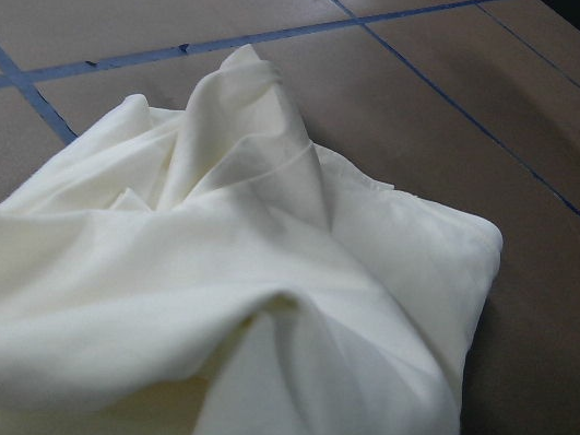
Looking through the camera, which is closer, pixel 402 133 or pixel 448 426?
pixel 448 426

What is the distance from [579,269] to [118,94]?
39.2 cm

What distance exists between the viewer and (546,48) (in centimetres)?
87.4

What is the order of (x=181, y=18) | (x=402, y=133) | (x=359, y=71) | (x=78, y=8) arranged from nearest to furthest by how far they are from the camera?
(x=78, y=8) → (x=181, y=18) → (x=402, y=133) → (x=359, y=71)

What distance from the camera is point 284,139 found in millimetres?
275

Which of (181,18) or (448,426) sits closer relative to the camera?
(448,426)

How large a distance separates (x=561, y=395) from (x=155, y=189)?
0.914 feet

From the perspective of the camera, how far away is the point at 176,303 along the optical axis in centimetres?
15.6

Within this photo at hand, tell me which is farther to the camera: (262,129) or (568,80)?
(568,80)

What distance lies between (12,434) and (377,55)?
477 millimetres

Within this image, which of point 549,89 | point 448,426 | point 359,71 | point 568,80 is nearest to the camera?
point 448,426

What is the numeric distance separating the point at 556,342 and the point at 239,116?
0.27 m

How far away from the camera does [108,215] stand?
207 millimetres

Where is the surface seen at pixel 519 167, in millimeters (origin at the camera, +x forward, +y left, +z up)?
(512, -232, 50)

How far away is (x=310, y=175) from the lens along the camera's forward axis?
0.28 metres

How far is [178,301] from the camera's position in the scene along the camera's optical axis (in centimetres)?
15.8

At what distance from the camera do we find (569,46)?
37.97 inches

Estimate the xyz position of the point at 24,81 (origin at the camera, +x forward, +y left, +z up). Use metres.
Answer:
(0.287, 0.151, 0.077)

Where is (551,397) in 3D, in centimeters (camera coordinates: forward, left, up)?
(31.7, -16.2, -11.1)

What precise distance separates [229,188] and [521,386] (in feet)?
0.71

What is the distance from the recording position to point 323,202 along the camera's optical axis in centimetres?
28.4

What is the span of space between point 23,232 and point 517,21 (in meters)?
0.95

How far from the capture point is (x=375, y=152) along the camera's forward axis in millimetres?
408
